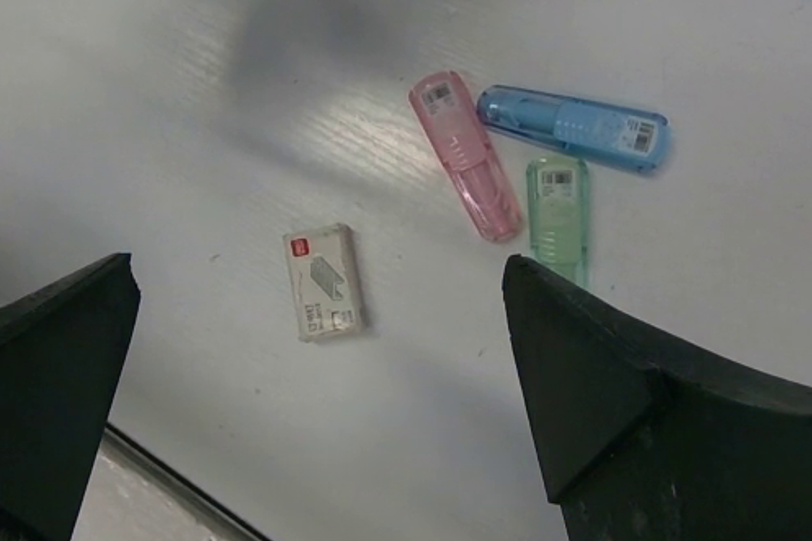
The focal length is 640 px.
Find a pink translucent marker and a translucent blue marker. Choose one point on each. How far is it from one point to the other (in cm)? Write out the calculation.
Pink translucent marker: at (443, 102), depth ≈ 31.0 cm
Translucent blue marker: at (620, 136), depth ≈ 28.4 cm
Gap across the image ≈ 7.7 cm
Depth gap = 31.0 - 28.4 = 2.6 cm
Straight-line distance = √(gap across the image² + depth gap²) = √(7.7² + 2.6²) = 8.1 cm
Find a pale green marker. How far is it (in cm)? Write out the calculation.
Location: (559, 180)
Opposite edges: (530, 223), (587, 220)
Apparent size = √((587 - 530)² + (223 - 220)²) = 57 px
Actual size ≈ 2.5 cm
Depth = focal length · actual size / apparent size = 640 · 2.5 / 57 = 28.1 cm
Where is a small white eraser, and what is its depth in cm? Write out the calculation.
Location: (325, 290)
Opposite edges: (316, 231), (333, 336)
Apparent size = √((333 - 316)² + (336 - 231)²) = 106 px
Actual size ≈ 5.1 cm
Depth = focal length · actual size / apparent size = 640 · 5.1 / 106 = 30.8 cm
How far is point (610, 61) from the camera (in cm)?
30.0
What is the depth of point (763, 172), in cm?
28.0
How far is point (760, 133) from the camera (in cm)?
28.1
